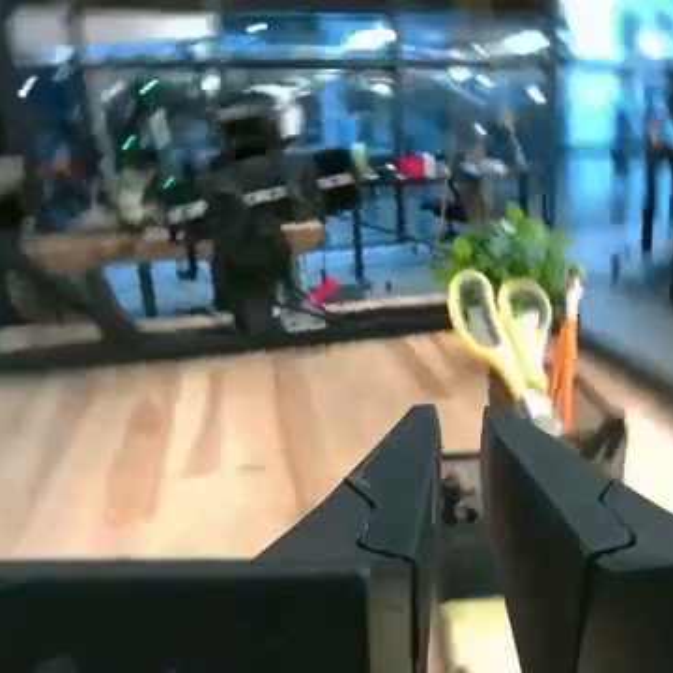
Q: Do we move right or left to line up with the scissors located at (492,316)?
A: For the scissors located at (492,316), it's right.
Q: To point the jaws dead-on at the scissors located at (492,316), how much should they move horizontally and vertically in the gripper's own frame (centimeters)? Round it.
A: It's 4 cm to the right and 7 cm down.
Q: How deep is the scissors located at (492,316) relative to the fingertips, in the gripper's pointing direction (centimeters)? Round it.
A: It's 28 cm.
